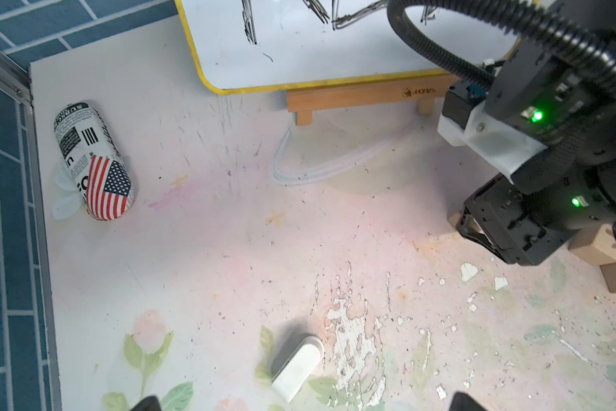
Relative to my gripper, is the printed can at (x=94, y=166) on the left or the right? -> Left.
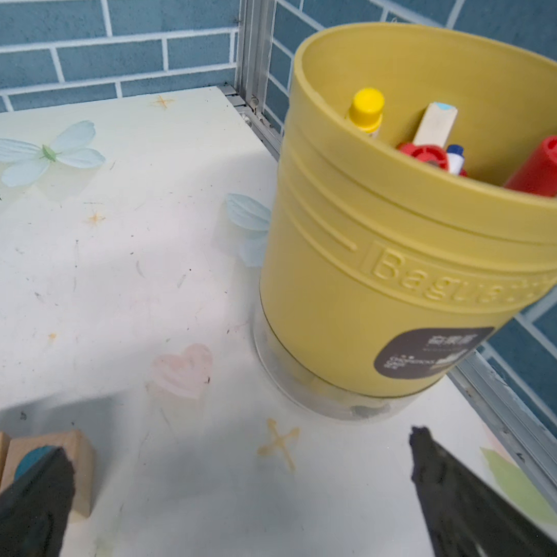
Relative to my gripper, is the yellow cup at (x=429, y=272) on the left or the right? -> Right.
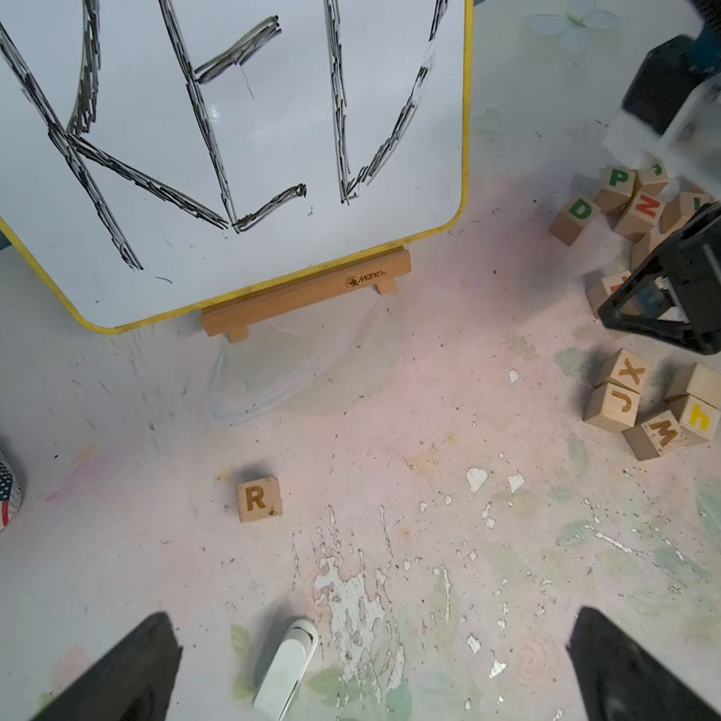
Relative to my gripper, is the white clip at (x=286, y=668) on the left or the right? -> Left.
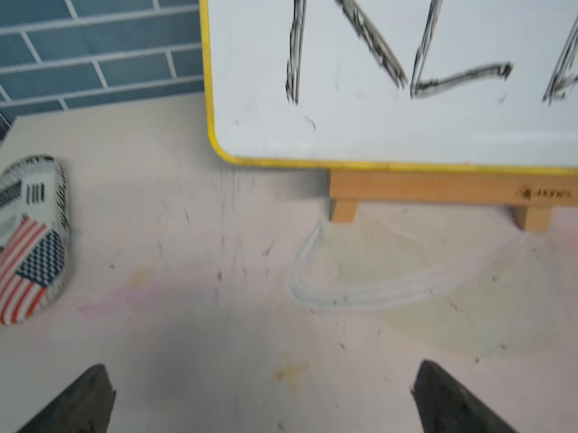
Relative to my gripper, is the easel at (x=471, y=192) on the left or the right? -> Right.
